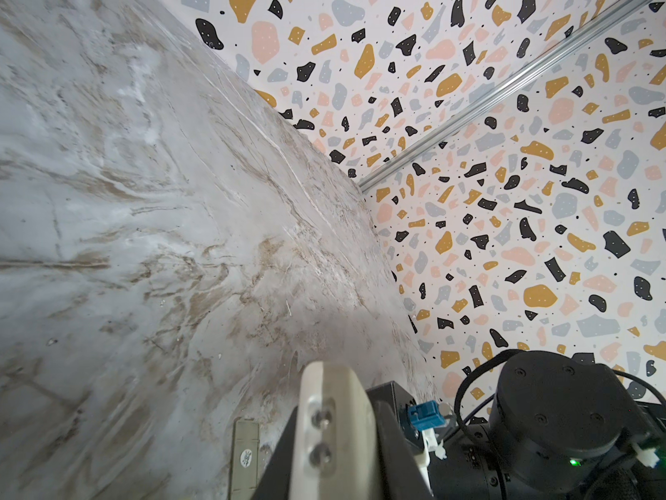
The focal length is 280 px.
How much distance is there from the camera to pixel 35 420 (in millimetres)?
134

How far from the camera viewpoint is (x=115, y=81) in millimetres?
268

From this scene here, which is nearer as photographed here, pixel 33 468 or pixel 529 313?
pixel 33 468

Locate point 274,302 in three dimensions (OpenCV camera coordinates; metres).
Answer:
(-0.065, 0.056, 0.315)

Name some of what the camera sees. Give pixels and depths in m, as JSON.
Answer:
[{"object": "remote control", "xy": [244, 464], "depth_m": 0.205}]

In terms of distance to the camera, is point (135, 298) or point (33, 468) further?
point (135, 298)

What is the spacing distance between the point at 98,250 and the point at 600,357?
0.87 meters

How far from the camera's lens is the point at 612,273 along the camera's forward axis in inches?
24.19

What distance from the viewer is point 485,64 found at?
69.4 cm

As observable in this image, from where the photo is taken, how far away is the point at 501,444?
17.2cm

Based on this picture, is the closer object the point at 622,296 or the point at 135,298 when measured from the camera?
the point at 135,298

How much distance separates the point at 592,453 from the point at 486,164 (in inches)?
30.25

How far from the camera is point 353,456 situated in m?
0.06

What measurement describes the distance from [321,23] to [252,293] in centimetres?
47.4

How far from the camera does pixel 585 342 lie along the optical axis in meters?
0.61

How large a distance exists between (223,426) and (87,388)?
3.59 inches

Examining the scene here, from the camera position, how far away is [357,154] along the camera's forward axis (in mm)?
821

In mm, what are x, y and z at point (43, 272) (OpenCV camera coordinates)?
(-164, 12, 162)
